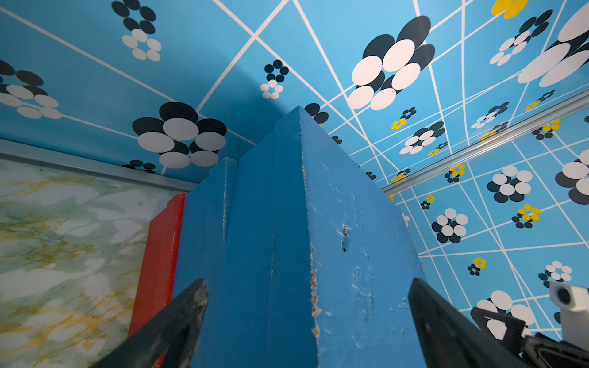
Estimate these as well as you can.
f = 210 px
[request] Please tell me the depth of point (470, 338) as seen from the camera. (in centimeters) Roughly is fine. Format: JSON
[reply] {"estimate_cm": 6}
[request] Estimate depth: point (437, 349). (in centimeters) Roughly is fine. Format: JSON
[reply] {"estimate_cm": 8}
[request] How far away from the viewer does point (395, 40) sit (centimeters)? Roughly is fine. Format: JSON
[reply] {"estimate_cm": 33}
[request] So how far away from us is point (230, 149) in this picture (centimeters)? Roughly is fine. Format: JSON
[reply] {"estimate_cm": 44}
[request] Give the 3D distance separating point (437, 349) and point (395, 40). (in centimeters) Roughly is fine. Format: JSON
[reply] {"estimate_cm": 37}
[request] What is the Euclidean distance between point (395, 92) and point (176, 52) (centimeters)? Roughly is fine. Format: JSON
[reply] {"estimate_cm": 39}
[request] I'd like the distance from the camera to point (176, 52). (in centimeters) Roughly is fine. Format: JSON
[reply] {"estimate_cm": 26}
